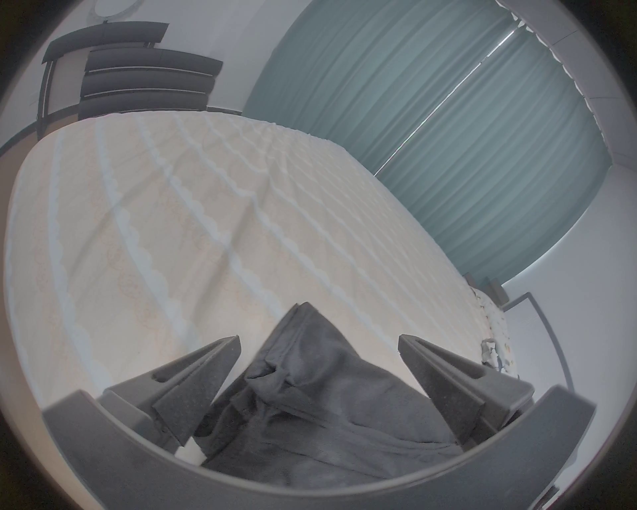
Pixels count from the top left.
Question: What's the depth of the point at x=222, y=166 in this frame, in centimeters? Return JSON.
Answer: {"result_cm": 23.8}

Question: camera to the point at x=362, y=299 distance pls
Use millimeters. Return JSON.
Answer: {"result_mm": 246}

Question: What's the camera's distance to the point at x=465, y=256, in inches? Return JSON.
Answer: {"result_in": 53.0}

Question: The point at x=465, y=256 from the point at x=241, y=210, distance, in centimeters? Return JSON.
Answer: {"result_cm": 190.9}

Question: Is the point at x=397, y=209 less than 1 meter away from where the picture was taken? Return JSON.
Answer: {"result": true}

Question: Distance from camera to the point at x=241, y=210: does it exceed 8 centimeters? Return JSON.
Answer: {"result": true}

